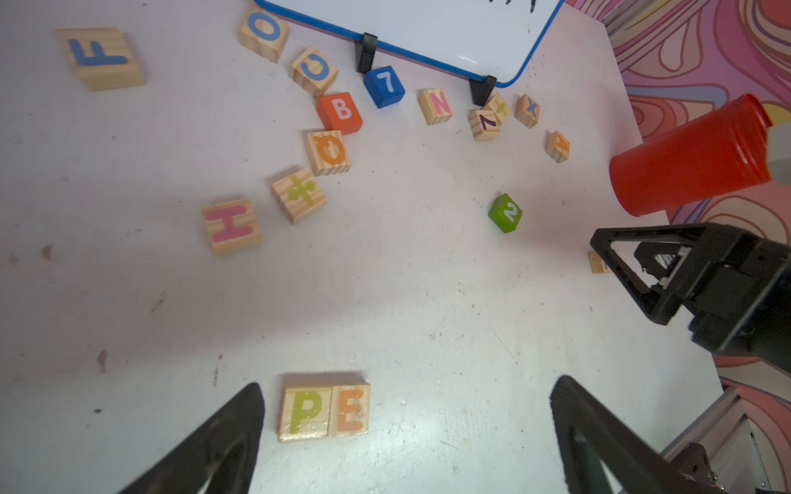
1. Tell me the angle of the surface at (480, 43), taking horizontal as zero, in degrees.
62
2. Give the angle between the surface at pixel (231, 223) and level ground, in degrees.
1
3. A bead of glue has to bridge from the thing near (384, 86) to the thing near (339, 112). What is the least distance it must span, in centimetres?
3.2
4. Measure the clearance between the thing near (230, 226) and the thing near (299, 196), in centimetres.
1.8
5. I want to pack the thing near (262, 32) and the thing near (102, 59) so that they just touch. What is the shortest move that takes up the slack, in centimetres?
7.2
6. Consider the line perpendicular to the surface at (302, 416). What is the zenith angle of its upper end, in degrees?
1
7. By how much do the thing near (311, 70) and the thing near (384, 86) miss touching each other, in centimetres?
3.1
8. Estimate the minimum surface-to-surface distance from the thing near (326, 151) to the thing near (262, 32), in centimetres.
6.6
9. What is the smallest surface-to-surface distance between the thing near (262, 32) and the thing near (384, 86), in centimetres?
7.0
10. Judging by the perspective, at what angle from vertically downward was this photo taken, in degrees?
29
